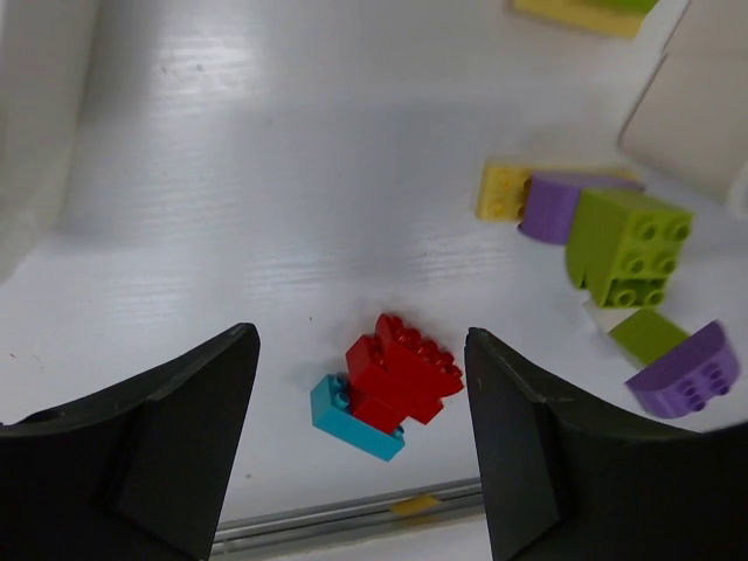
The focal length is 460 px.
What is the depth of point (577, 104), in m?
0.254
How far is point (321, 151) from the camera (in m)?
0.242
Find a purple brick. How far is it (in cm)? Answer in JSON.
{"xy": [699, 371], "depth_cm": 25.6}
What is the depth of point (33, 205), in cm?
18.6
